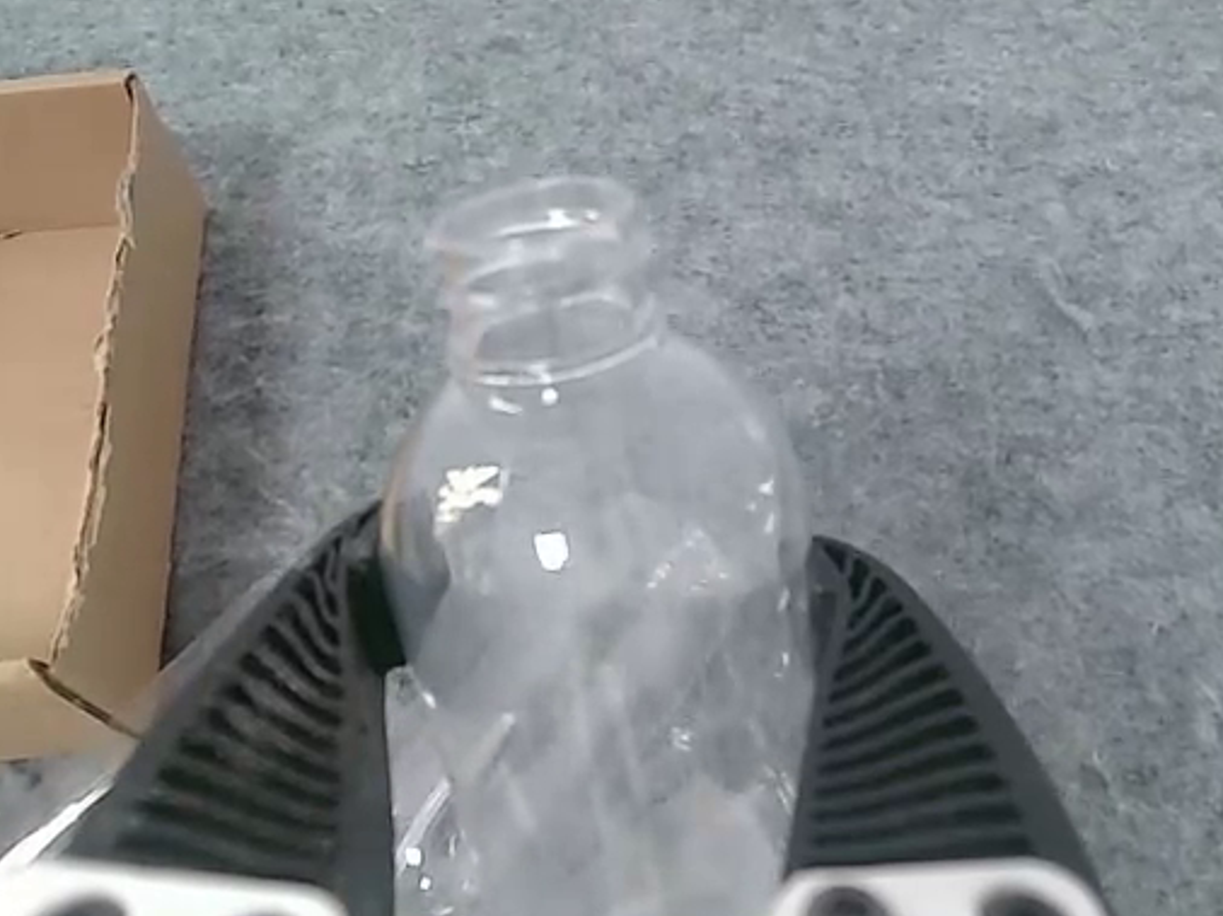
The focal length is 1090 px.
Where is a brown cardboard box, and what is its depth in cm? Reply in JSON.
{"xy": [25, 216], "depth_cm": 30.8}
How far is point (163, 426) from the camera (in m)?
0.266
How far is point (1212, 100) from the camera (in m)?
0.317
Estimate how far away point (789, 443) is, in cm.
26.7
